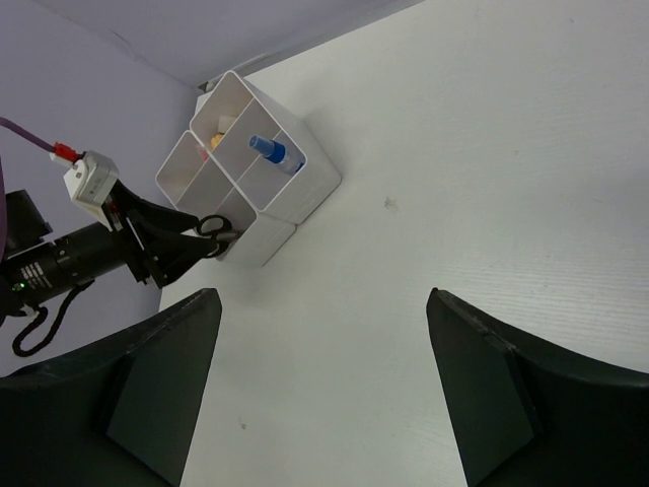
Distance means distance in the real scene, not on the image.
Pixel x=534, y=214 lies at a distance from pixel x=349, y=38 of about 361 mm.
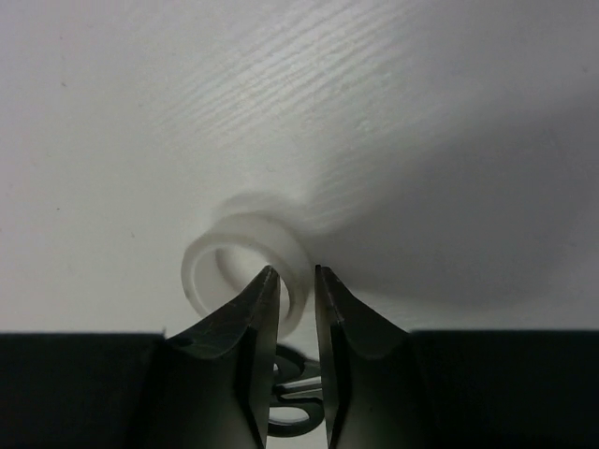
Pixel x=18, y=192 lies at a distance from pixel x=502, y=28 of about 218 mm.
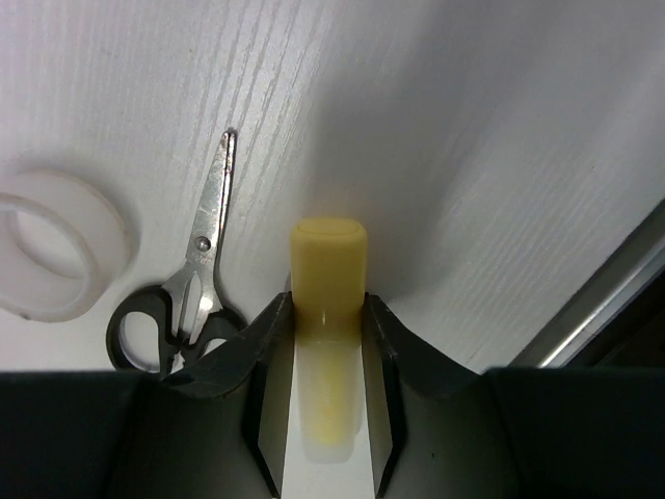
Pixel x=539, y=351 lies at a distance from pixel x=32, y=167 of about 189 mm.
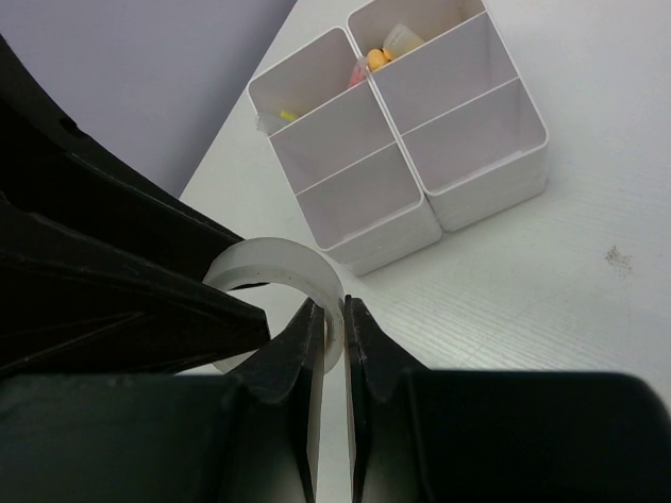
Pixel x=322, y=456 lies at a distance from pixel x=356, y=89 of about 300 mm.
